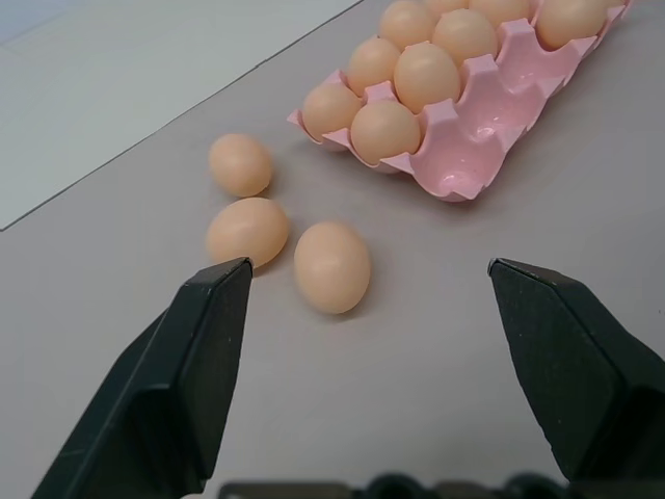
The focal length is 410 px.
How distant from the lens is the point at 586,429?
6.7 centimetres

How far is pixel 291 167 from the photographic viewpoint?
0.28 m

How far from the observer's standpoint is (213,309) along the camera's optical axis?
0.07 m

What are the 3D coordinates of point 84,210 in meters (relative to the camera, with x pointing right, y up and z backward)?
(-0.187, 0.031, -0.302)

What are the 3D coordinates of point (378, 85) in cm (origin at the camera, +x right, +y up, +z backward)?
(2.9, 10.6, -25.8)

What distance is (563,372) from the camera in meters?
0.07

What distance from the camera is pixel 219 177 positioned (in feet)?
0.84

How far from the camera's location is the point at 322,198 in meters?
0.26

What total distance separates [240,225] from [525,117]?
0.569ft

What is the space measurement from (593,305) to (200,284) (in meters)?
0.07

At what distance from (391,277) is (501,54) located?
0.17 meters

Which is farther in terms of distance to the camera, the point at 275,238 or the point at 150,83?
the point at 150,83

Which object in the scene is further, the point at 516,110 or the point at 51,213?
the point at 51,213

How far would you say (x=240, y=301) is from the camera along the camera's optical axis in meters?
0.09

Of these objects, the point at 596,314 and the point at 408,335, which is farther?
the point at 408,335

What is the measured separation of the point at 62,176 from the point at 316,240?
26.1 cm

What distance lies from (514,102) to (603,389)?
0.22 m

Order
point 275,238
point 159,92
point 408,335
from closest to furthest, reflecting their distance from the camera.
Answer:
point 408,335 → point 275,238 → point 159,92

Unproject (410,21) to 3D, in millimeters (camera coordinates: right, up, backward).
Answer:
(53, 159, -276)

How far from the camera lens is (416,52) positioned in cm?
24.6

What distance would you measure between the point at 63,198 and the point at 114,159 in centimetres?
4.9

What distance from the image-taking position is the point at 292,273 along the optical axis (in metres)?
0.23

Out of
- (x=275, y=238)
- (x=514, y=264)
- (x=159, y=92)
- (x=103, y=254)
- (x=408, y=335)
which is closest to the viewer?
(x=514, y=264)
